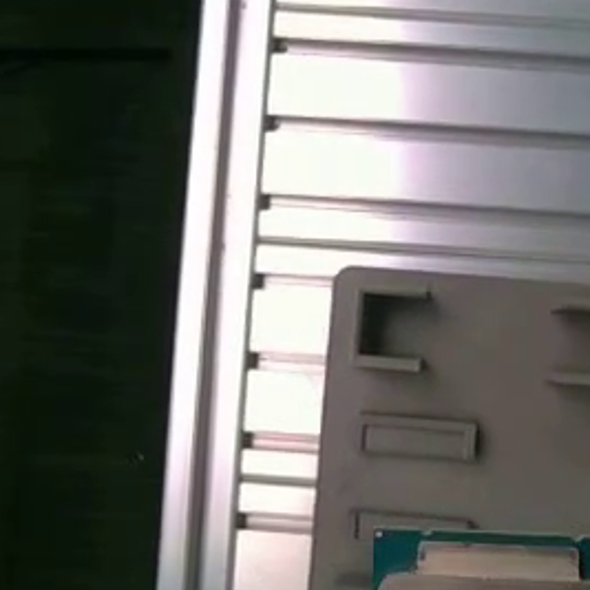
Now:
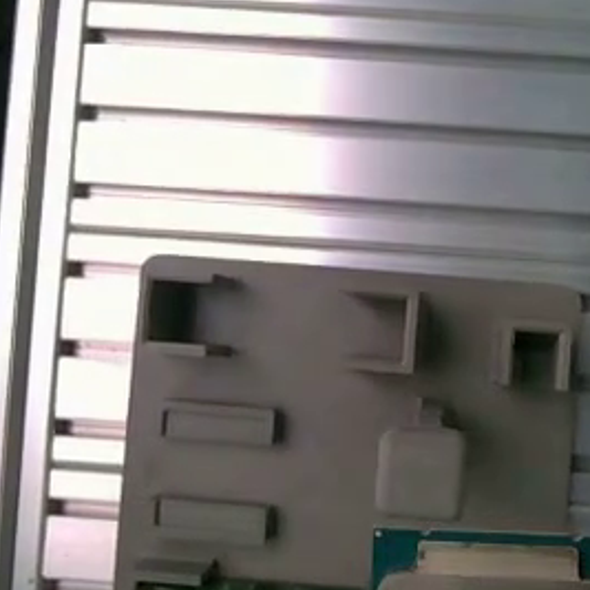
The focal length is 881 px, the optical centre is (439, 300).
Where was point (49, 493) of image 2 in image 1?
[238, 507]
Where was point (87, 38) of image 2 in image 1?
[272, 48]
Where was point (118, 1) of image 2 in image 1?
[304, 11]
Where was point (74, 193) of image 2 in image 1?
[260, 204]
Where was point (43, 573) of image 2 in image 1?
[233, 587]
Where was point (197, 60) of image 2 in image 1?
[385, 71]
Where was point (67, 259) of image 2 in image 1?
[254, 271]
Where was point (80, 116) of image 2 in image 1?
[266, 126]
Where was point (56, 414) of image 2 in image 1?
[244, 426]
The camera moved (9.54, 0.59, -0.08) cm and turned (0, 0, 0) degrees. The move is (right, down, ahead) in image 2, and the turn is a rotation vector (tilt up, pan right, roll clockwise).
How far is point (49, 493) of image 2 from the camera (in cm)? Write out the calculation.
Same point in image 1: (238, 507)
Lens distortion: small
With the camera's turn undone = (238, 507) rotated by (0, 0, 0) degrees = (238, 507)
Shift in x = 238 - 49 = 189 px
Pixels from centre = 238 - 439 = -201 px
Depth = (focal length * move right - pixels from centre * move ahead) / shift = (881 * 9.54 - (-201) * (-0.08)) / 189 = (8404.74 - 16.08) / 189 = 8388.66 / 189 = 44.4 cm
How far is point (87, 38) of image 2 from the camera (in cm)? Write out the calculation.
Same point in image 1: (272, 48)
Lens distortion: small
With the camera's turn undone = (272, 48) rotated by (0, 0, 0) degrees = (272, 48)
Shift in x = 272 - 87 = 185 px
Pixels from centre = 272 - 439 = -167 px
Depth = (focal length * move right - pixels from centre * move ahead) / shift = (881 * 9.54 - (-167) * (-0.08)) / 185 = (8404.74 - 13.36) / 185 = 8391.38 / 185 = 45.4 cm
